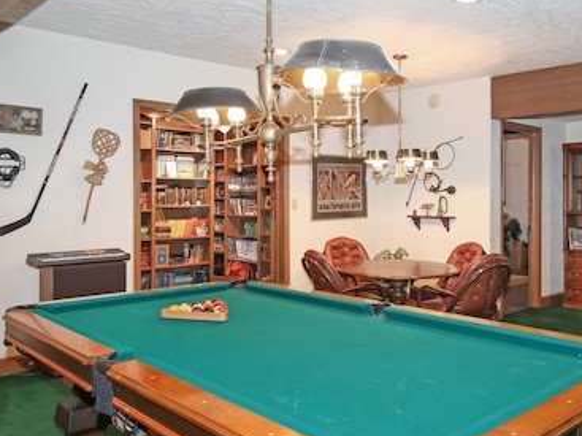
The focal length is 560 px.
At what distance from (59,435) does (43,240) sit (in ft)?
5.61

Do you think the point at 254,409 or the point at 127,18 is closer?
the point at 254,409

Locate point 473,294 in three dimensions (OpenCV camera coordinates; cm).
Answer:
(132, 55, 395)

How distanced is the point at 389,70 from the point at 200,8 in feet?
7.36

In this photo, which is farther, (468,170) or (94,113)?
(468,170)

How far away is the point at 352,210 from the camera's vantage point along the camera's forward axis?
6402 millimetres

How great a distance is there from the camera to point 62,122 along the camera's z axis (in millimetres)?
4554

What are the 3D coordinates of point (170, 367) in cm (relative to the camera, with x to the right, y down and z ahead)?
(-38, 48, 191)

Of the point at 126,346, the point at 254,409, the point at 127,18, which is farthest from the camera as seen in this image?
the point at 127,18

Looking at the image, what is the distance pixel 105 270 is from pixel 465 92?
3.91m

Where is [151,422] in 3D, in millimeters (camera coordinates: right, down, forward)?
(-394, 587, 1707)

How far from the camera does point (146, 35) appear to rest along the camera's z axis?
4460 mm

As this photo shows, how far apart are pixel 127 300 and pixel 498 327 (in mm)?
1984

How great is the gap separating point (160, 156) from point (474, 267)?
3836 mm

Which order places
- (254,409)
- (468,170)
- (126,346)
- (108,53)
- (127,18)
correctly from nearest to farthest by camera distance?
(254,409) < (126,346) < (127,18) < (108,53) < (468,170)

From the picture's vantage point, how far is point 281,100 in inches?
231

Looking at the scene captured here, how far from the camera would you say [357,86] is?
205cm

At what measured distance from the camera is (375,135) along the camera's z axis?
22.0 feet

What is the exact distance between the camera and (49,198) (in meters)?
4.53

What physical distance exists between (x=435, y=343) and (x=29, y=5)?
3374 millimetres

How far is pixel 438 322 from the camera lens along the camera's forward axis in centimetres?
243

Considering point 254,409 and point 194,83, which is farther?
point 194,83

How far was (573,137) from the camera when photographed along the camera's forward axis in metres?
6.84
